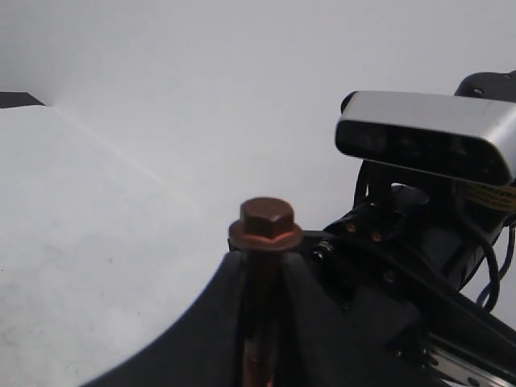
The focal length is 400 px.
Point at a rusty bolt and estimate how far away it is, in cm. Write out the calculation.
Pixel: (266, 227)
Edge pixels: (232, 224), (296, 224)
Size in the image = 296 - 232 = 64 px
Real size ≈ 1.7 cm
Distance = focal length * real size / size in the image = 400 * 1.7 / 64 = 10.6 cm
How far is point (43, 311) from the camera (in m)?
0.383
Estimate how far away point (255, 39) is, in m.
0.638
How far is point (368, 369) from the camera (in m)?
0.063
